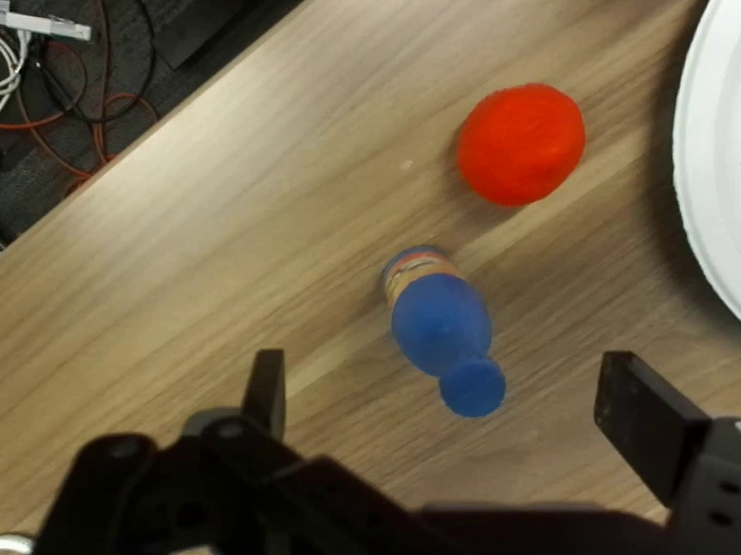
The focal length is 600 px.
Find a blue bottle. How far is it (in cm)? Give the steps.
Pixel: (438, 313)
Opposite edges: (411, 361), (483, 301)
Span in the image = sqrt((483 - 411)^2 + (361 - 301)^2) = 94 px
True span ≈ 3.0 cm
Depth = focal length * true span / span in the image = 600 * 3.0 / 94 = 19.1 cm
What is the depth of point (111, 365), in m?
0.273
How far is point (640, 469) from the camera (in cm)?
14.0
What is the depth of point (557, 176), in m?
0.207
